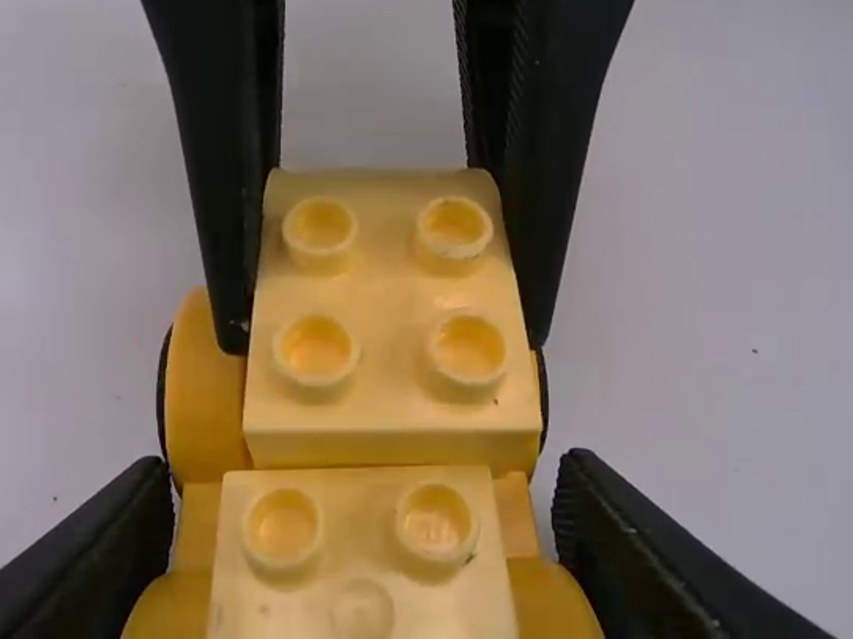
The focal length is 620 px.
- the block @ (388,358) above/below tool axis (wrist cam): up: 32 millimetres
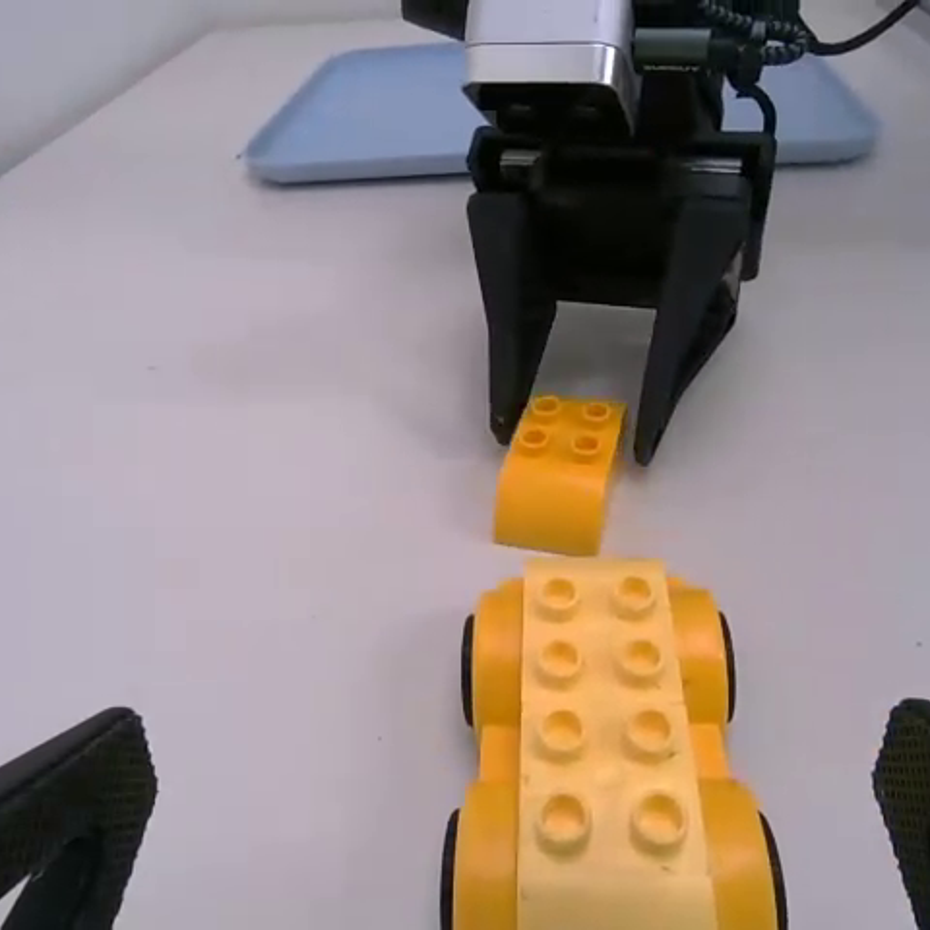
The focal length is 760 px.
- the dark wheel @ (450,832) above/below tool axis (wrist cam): down: 54 millimetres
